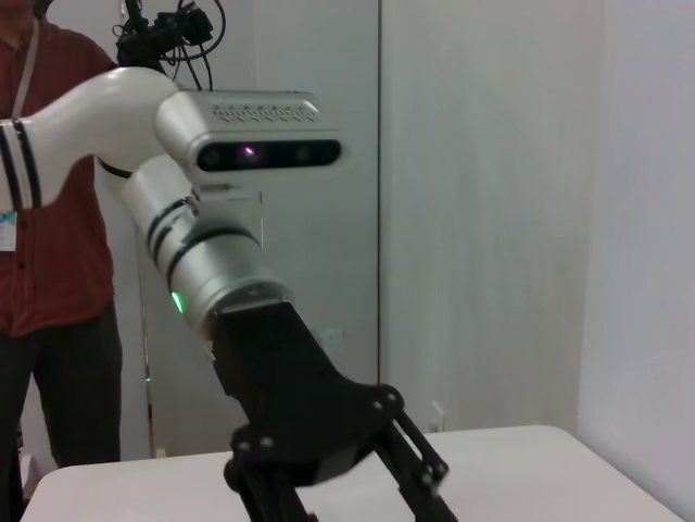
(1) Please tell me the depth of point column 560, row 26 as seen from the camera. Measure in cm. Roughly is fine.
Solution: Roughly 111 centimeters from the viewpoint.
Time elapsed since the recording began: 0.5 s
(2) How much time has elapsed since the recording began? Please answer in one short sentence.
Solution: The elapsed time is 0.5 s.
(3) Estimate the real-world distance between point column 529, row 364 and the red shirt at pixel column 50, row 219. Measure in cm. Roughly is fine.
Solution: About 92 centimeters, straight-line.
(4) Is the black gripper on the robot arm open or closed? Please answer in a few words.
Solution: It is open.
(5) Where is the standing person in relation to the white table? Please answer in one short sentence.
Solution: The person is standing behind the left side of the table.
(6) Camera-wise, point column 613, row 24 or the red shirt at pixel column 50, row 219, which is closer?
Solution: Pretty sure it's point column 613, row 24.
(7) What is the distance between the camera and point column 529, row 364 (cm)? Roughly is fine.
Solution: Close to 123 centimeters.
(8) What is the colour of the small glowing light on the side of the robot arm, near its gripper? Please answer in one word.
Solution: Green
